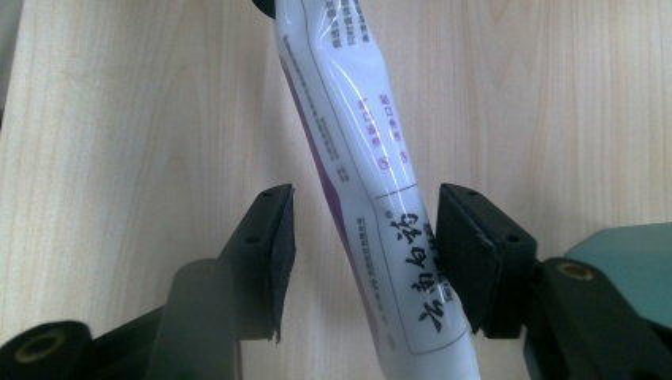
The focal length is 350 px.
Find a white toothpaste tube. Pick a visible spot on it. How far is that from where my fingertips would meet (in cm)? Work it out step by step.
Where the fingertips would meet: pixel (362, 209), depth ≈ 11.2 cm
White toothpaste tube: pixel (330, 53), depth ≈ 9.4 cm
Ahead = object depth - fingertip depth = 9.4 - 11.2 = -1.8 cm
Right of the fingertips ≈ -1.0 cm
Down from the fingertips ≈ -4.4 cm
Straight-line distance = √(ahead² + right² + down²) = √((-1.8)² + (-1.0)² + (-4.4)²) = 4.9 cm
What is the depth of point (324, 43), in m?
0.094
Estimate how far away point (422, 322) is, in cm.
9.7
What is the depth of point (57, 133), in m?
0.150
